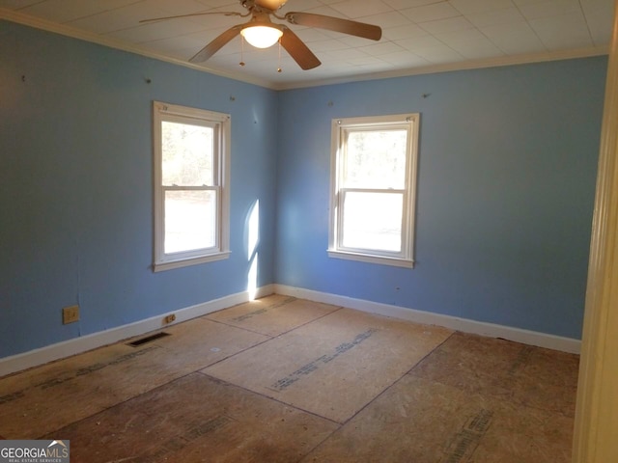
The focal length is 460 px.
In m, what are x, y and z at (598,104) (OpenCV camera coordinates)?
(2.32, -1.02, 3.66)

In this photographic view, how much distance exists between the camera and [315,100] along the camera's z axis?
5141 mm

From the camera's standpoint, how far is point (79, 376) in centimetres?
325

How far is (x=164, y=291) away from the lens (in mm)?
4332

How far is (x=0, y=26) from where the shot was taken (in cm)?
304

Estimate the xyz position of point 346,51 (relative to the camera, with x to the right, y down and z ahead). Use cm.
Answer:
(31, -151, 383)

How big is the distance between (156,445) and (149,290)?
1925mm

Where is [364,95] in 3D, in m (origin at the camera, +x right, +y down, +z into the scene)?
(0.58, -1.43, 4.79)

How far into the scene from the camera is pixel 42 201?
11.0ft

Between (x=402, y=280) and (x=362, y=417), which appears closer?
(x=362, y=417)

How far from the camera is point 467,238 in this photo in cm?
432

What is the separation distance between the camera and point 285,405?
2.95 metres

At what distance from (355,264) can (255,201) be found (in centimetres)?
136

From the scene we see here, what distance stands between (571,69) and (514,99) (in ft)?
1.53

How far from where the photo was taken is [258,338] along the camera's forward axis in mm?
4125

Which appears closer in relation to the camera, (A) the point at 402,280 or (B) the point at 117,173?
(B) the point at 117,173

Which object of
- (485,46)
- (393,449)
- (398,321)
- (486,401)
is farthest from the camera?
(398,321)

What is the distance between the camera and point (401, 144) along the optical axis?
468cm

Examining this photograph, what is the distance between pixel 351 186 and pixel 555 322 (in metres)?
2.36

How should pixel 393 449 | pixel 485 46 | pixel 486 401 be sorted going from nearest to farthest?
pixel 393 449
pixel 486 401
pixel 485 46

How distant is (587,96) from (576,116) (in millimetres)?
163

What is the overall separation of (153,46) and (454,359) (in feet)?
11.9

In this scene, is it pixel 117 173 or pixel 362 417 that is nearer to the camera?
pixel 362 417
